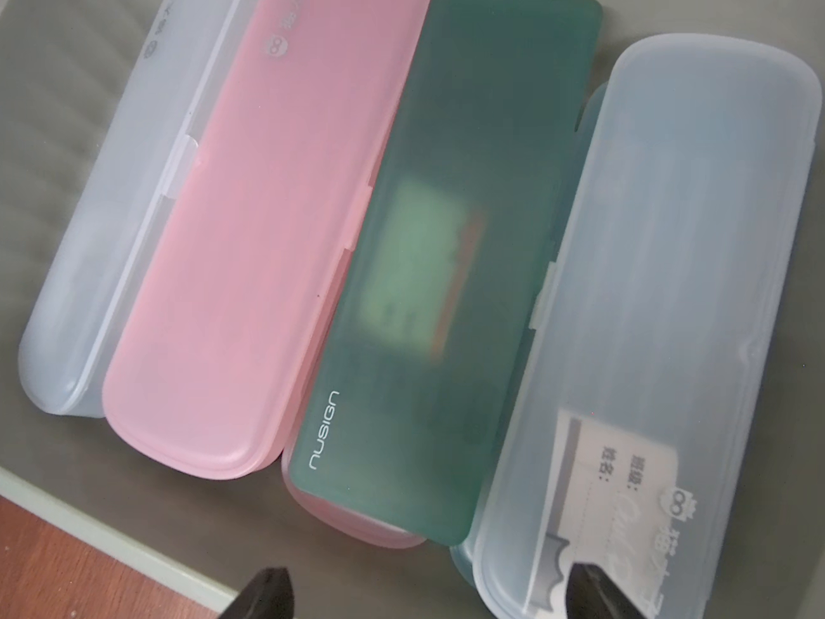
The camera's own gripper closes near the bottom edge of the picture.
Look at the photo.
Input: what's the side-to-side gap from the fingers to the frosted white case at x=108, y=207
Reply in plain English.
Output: That's 14.8 cm to the left.
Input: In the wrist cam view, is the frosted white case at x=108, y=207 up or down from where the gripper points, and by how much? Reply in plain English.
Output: Nudge it 5.7 cm up.
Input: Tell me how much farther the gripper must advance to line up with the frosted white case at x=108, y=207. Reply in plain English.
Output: 13.3 cm from the fingertips.
